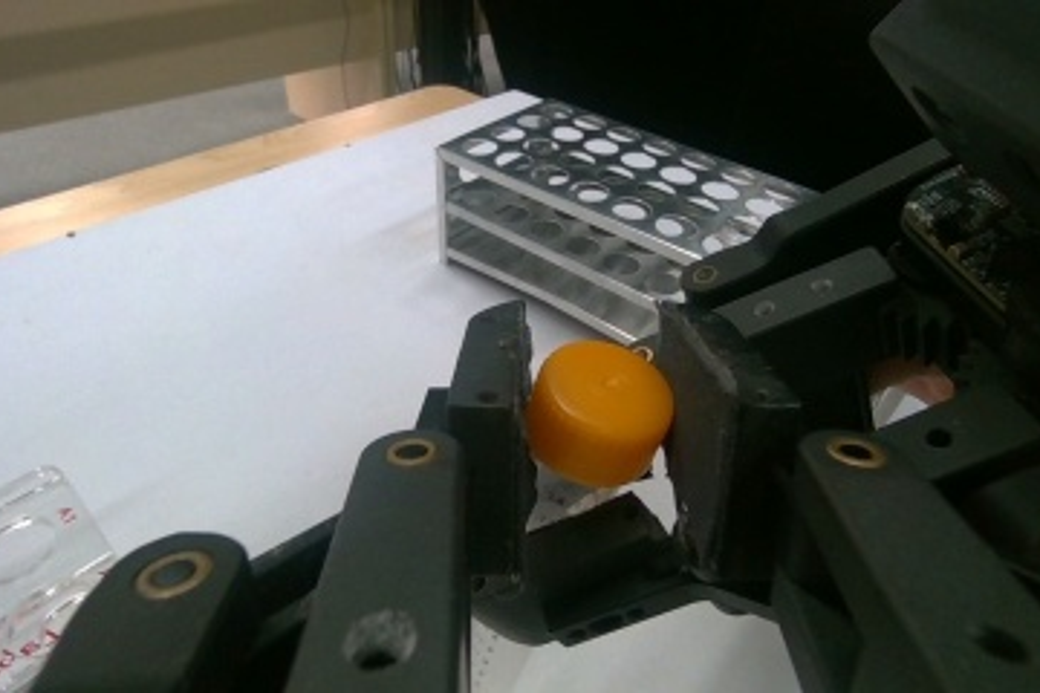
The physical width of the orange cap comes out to 0.8 inches.
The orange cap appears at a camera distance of 3.5 inches.
